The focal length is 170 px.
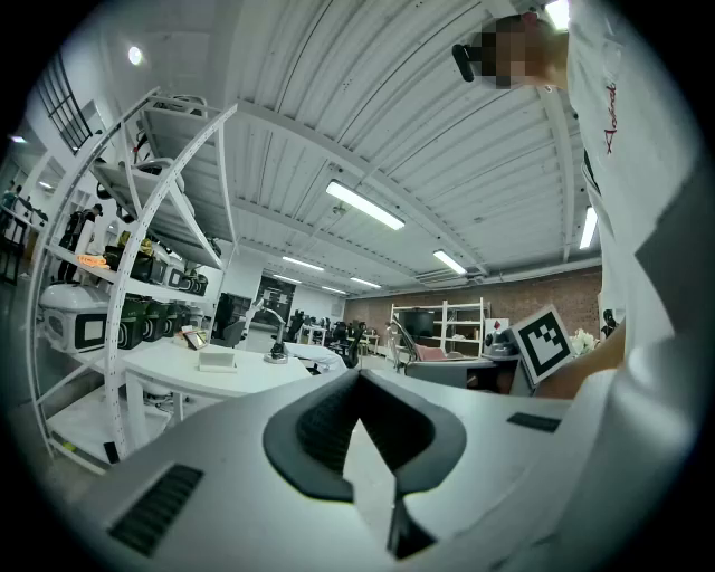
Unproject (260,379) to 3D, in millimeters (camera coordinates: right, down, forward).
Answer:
(-404, 414, 602)

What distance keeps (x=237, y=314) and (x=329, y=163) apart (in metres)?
5.005

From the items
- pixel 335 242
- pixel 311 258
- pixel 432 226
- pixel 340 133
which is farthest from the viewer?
pixel 311 258

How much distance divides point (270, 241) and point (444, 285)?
16.693 feet

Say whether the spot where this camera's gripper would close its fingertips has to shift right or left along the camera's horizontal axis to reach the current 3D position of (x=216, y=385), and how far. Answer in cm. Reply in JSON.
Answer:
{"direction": "left", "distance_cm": 48.2}

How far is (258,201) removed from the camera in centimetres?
267.3

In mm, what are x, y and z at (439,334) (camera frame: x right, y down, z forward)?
(2197, 1383, 4052)

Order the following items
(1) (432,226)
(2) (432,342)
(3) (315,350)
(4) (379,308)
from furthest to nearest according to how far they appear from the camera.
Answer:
(4) (379,308), (2) (432,342), (1) (432,226), (3) (315,350)

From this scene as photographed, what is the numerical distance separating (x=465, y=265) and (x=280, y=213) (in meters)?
4.341

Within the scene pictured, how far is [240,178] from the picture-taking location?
2.105 metres

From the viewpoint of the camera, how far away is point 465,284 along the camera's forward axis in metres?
4.179

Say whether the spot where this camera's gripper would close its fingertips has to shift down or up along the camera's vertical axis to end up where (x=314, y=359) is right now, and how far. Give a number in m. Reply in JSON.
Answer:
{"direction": "down", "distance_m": 0.794}

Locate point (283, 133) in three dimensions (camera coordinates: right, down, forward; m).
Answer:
(-0.717, -1.469, 1.260)

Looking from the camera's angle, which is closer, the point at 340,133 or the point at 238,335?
the point at 340,133

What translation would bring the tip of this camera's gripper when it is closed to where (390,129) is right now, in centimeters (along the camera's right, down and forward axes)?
(33.5, -157.9, 120.4)

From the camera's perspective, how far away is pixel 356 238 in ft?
11.714

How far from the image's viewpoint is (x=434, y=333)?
13.717ft

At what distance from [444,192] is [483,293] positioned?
10.610 feet

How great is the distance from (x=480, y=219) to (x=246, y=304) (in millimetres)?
6299

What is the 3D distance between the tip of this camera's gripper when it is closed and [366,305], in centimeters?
607.0

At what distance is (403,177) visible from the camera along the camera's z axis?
1.887 m

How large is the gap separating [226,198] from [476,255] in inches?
169.53

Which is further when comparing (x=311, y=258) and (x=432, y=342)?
(x=311, y=258)

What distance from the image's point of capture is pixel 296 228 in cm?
314.3

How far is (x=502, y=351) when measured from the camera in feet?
0.493

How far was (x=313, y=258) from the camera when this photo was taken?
5065 mm
